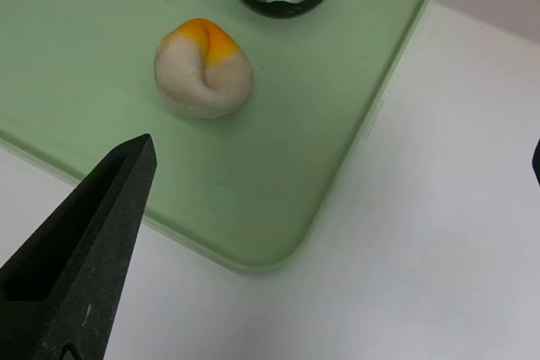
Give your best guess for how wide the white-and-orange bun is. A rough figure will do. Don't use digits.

six centimetres

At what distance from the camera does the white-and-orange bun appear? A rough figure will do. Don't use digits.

thirty centimetres

